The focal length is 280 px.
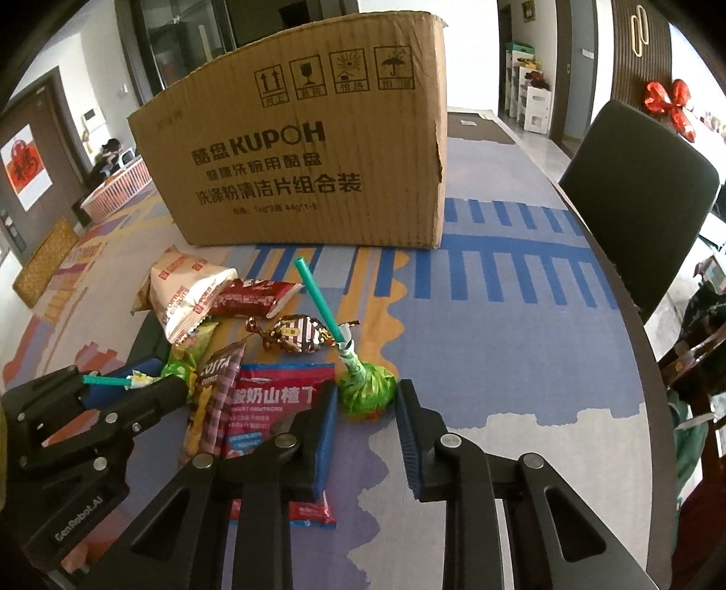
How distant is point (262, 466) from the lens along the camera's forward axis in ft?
0.22

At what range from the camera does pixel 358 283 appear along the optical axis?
0.582 feet

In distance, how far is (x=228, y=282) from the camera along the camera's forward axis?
174 millimetres

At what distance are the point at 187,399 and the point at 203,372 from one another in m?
0.02

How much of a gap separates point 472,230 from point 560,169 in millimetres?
2567

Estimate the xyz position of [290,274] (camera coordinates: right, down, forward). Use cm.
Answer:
(-5.4, -2.7, 19.1)

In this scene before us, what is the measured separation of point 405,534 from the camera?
90 millimetres

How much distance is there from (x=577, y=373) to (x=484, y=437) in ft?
0.22

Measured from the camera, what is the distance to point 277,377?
12.7cm

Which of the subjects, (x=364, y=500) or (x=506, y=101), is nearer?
(x=364, y=500)

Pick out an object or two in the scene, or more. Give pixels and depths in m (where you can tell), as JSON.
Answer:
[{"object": "dark chair", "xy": [635, 204]}, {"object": "red hawthorn pack", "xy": [272, 409], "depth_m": 0.115}]

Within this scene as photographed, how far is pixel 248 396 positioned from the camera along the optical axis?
0.392 feet

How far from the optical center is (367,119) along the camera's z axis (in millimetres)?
115

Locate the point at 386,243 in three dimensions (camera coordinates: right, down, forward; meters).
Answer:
(0.013, -0.047, 0.187)

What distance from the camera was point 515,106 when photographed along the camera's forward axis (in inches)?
97.91

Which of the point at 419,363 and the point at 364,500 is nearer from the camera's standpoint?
the point at 364,500

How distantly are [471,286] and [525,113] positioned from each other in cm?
353.9

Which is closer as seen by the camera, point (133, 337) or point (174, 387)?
point (174, 387)
